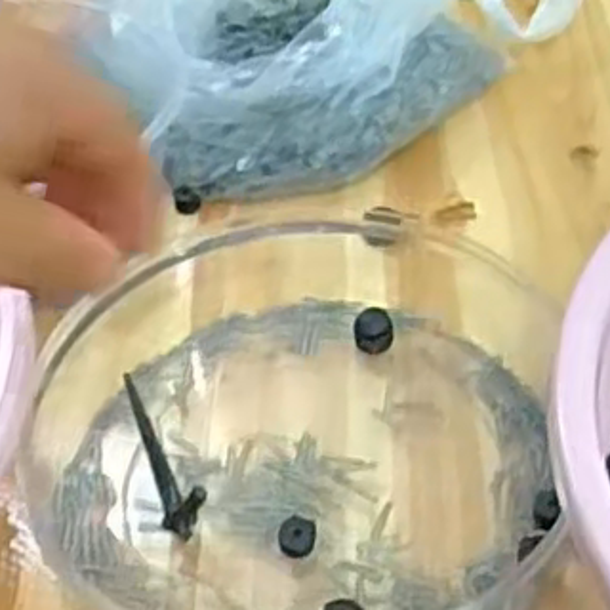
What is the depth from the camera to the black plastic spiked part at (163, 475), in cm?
44.5
